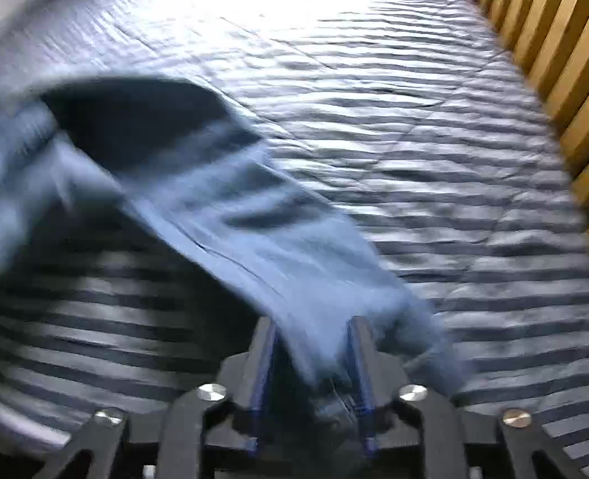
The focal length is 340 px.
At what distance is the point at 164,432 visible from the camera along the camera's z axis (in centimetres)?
6.4

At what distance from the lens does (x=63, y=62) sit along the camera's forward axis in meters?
0.448

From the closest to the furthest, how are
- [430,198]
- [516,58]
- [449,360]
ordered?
[449,360] → [430,198] → [516,58]

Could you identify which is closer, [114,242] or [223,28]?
[114,242]

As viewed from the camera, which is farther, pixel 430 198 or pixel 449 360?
pixel 430 198

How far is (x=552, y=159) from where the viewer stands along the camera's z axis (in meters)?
0.258

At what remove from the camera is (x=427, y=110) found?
0.293 meters

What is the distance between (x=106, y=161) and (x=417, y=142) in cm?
25.0

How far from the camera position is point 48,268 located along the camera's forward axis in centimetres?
24.9

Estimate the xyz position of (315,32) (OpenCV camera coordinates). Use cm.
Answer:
(2.5, -26.7, 39.1)

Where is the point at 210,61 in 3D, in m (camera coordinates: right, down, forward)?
(-0.106, -0.221, 0.383)

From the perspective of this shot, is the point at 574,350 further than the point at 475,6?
No

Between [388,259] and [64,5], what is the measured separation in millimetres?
1053

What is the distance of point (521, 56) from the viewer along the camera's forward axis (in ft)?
1.091

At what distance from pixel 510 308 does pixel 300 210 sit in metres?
0.165

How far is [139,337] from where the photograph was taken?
0.221m

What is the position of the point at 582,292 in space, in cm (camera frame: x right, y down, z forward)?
(22.9, 4.4, 20.5)

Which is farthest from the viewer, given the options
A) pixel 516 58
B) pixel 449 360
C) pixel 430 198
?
pixel 516 58

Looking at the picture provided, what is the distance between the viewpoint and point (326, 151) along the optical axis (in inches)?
10.89

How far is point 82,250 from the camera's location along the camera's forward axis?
255mm

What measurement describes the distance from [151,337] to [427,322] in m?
0.180

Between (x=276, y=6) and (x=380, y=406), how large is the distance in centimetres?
53.7

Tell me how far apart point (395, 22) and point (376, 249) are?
0.346m
